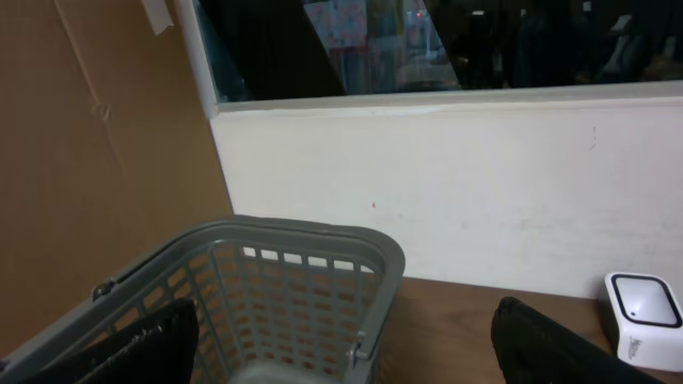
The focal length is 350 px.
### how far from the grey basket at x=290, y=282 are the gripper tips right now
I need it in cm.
About 36.5 centimeters.

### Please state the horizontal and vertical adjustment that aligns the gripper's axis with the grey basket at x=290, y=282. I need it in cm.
6.8 centimeters to the left, then 22.6 centimeters down.

